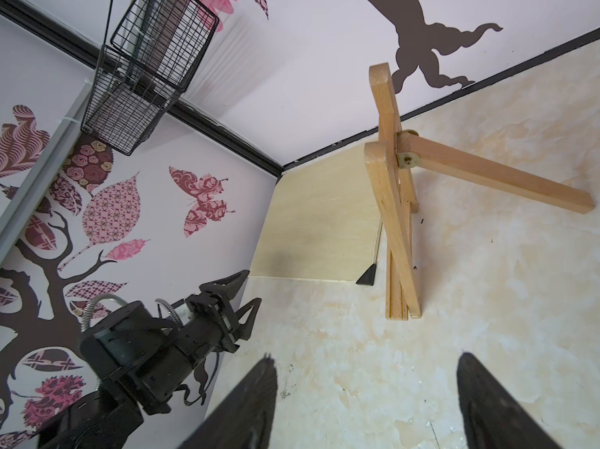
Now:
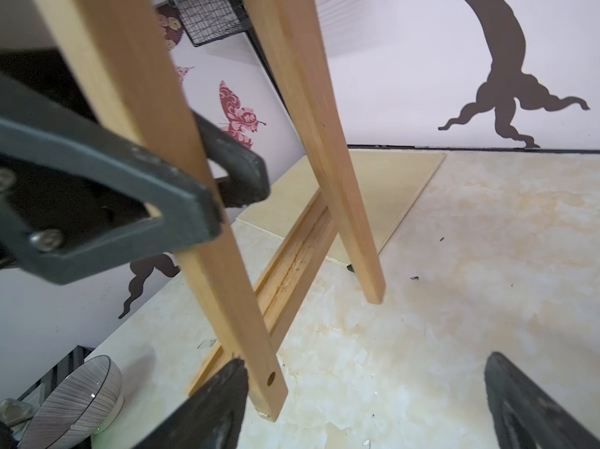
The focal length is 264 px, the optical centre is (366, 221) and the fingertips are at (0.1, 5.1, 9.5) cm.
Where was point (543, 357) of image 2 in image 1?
[535, 296]
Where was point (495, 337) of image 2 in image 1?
[493, 295]
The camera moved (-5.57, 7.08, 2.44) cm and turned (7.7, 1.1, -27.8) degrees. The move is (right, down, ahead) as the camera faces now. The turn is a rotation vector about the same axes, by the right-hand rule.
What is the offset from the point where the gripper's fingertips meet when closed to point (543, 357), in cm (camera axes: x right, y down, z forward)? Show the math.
In image 1: (535, 296)
Lens distortion: small
With the camera's turn undone = (535, 296) rotated by (-7.7, -1.1, 27.8) degrees = (473, 409)
Disparity in x = 473 - 543 = -70 px
Pixels from centre = 473 - 366 = 107 px
Depth = (focal length × move right - pixels from centre × move ahead) / disparity = (264 × (-5.57) - 107 × 2.44) / (-70) = (-1470.48 - 261.08) / (-70) = -1731.56 / (-70) = 24.7 cm
Right of the camera ≈ 16.7 cm
Down from the camera ≈ 11.9 cm
From the fingertips = (right, down, depth) - fingertips = (16.7, 11.9, 24.7) - (0.1, 5.1, 9.5) = (16.6, 6.8, 15.2) cm
Is that point where the fingertips would close? no
